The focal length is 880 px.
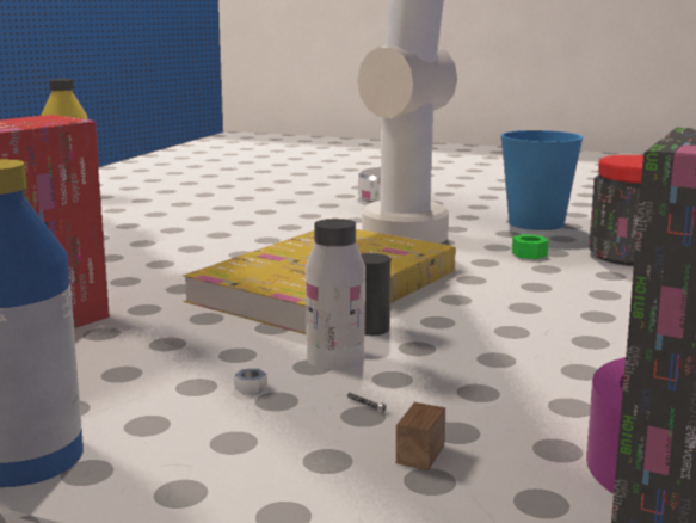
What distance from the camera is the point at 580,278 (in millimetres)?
834

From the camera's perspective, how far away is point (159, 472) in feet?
1.621

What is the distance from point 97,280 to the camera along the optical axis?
0.713 m

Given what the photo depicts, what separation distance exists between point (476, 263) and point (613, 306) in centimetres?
16.0

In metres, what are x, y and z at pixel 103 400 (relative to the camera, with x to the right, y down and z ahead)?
(-0.161, 0.091, 0.581)

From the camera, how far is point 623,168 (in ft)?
2.787

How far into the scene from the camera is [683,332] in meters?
0.335

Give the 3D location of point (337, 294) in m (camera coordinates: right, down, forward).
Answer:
(-0.007, 0.023, 0.614)

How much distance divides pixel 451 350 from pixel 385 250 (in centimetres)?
19.3

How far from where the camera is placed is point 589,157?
147.1 cm

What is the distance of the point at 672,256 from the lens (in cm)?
33.0

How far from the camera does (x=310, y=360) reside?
2.093 ft

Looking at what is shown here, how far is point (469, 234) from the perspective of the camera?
3.244 ft

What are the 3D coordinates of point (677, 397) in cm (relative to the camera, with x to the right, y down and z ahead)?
(12.6, 5.2, 34.3)
